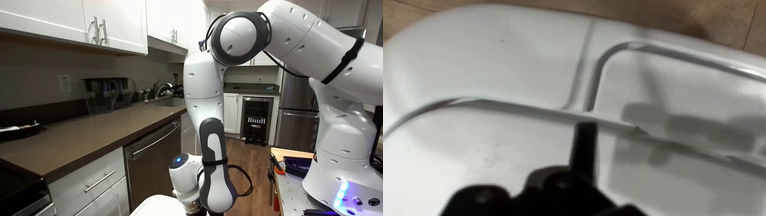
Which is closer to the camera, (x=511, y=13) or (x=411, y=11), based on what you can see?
(x=511, y=13)

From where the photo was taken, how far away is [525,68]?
0.640 ft

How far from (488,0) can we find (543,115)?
66.0cm

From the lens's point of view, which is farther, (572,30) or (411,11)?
(411,11)

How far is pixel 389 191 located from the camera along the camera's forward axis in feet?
0.686

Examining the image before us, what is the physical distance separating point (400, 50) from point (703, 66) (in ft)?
0.416

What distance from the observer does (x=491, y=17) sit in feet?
0.661

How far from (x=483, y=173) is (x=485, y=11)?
0.067 m

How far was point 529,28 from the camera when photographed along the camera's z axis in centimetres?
19.8

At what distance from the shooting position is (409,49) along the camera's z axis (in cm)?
20.5

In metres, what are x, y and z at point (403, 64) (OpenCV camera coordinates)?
(-0.071, -0.018, 0.205)

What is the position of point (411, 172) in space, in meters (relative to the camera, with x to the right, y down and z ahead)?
(-0.067, 0.027, 0.206)

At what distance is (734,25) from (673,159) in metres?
0.610

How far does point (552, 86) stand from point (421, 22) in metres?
0.064

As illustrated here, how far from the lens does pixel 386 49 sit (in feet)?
0.688

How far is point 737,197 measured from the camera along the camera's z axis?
0.181 meters

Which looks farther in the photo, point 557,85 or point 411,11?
point 411,11

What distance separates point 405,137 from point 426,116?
0.043 ft

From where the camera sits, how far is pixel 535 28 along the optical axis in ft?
0.649

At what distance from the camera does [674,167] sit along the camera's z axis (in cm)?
18.4

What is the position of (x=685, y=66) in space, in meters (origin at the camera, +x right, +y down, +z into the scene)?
(0.045, -0.017, 0.188)
